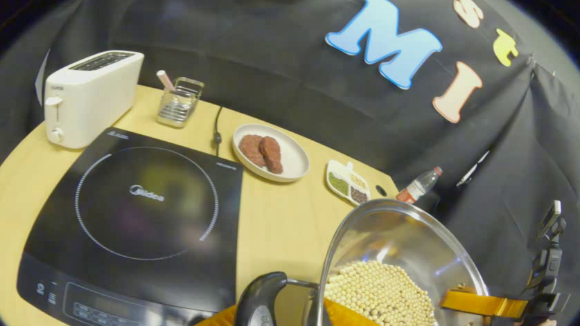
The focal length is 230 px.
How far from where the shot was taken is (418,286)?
0.693 feet

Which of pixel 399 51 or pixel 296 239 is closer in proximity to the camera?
pixel 296 239

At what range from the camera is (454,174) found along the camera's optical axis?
1007 millimetres

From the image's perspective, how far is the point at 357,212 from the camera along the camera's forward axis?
7.19 inches

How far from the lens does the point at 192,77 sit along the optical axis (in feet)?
1.974

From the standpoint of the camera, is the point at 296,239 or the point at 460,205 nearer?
the point at 296,239

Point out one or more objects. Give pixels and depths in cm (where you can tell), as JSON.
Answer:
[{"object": "steel pot", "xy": [398, 247], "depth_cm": 23.5}, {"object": "bottle", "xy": [420, 184], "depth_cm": 65.0}, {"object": "white toaster", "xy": [91, 97]}, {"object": "wire basket", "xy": [179, 102]}, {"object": "divided dish", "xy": [347, 183], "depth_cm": 64.1}, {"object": "black induction cooktop", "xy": [141, 232], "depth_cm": 21.1}]

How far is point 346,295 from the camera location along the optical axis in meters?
0.168

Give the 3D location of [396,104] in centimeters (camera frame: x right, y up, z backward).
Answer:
(39.5, 26.3, -74.7)

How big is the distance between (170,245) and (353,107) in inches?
28.57

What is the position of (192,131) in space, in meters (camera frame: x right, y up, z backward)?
(-0.234, 0.095, -0.503)

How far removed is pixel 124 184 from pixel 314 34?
0.642 meters

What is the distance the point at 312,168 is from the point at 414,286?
46.2cm

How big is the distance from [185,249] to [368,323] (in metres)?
0.224

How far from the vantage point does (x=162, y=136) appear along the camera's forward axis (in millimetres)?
436

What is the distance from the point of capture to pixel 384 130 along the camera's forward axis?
819 millimetres

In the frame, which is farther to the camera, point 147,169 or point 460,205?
point 460,205

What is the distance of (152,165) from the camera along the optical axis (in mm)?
299
